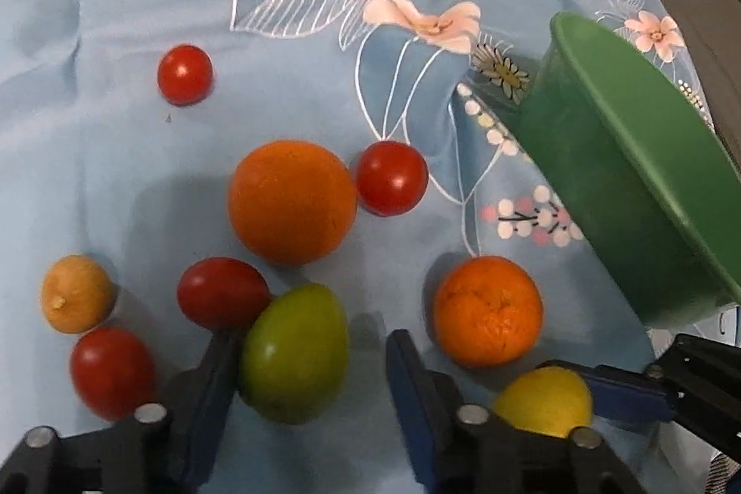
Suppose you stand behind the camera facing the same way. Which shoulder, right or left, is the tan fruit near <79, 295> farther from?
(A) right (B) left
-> A
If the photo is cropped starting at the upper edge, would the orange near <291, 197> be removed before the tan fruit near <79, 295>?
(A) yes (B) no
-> A
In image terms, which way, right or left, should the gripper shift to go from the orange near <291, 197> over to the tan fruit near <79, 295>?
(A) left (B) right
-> A
